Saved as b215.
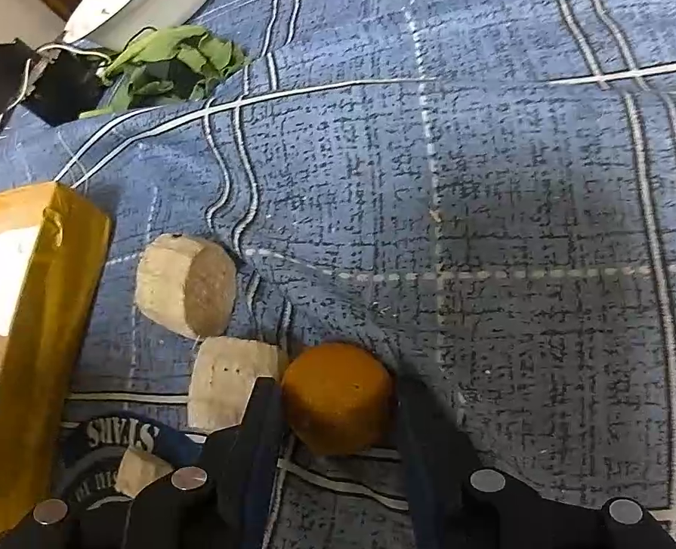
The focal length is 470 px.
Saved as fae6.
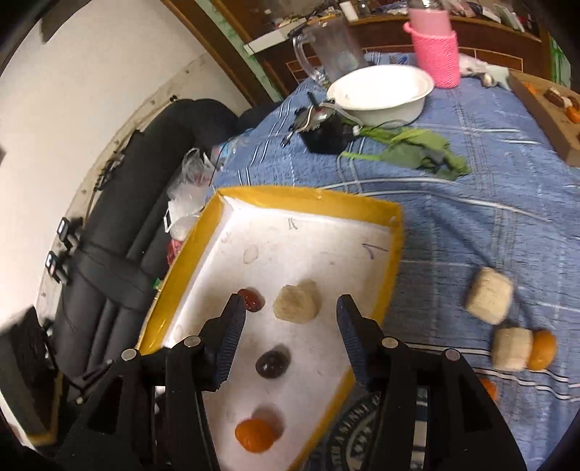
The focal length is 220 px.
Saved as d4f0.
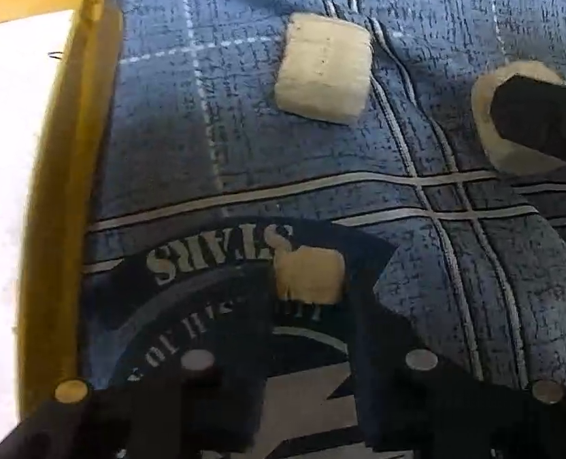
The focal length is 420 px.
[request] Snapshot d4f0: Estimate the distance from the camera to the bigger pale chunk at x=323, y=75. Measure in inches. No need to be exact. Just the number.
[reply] 5
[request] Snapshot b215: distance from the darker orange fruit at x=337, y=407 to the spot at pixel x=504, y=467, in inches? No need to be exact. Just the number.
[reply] 2
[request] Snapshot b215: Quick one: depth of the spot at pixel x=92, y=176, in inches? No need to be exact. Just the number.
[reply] 10
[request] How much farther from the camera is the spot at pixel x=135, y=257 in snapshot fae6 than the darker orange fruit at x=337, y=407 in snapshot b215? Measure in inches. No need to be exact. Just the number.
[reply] 26
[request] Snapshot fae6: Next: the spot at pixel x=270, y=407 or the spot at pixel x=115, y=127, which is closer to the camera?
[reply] spot at pixel x=270, y=407
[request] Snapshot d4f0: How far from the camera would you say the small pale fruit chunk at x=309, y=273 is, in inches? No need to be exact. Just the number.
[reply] 5
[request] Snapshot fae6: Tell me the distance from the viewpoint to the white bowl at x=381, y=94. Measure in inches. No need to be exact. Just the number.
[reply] 10
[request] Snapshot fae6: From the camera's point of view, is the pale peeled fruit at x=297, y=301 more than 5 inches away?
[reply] Yes
